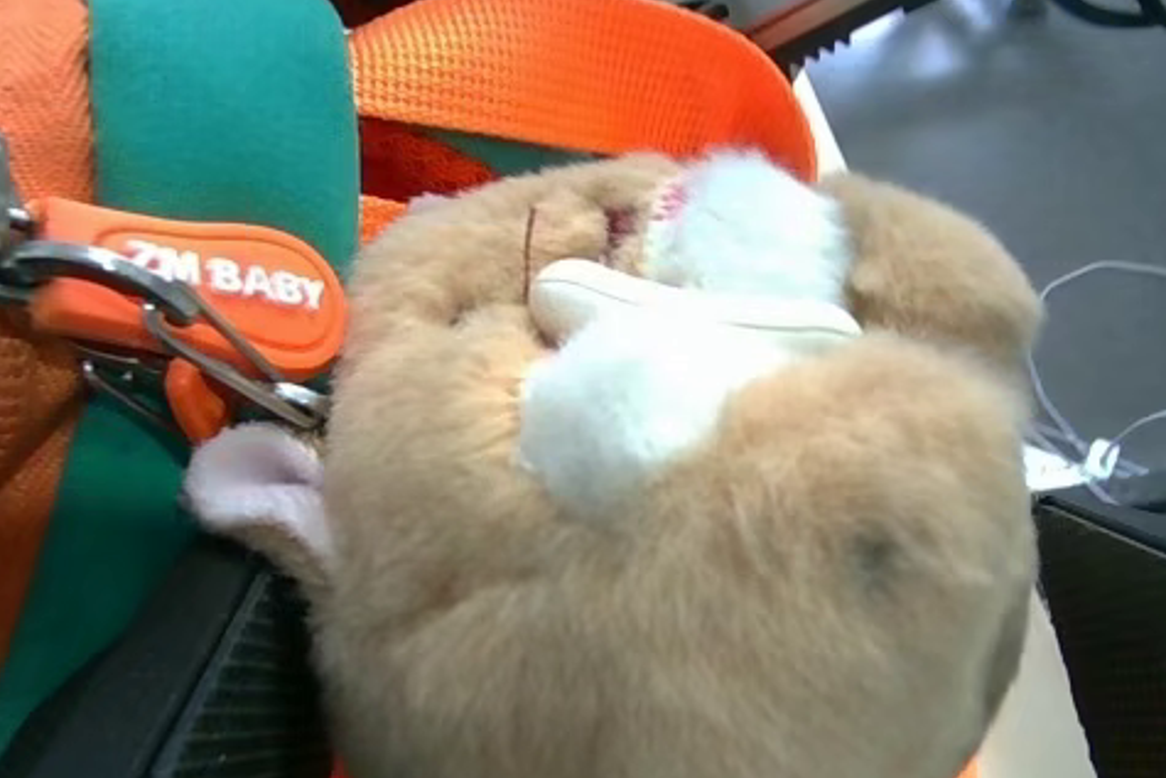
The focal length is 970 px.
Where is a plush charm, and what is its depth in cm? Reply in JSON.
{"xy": [651, 531], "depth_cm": 6.4}
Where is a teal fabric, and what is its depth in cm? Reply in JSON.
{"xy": [214, 52], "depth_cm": 9.1}
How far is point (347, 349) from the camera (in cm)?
8.2
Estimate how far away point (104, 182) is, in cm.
8.5
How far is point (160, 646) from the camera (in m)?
0.07
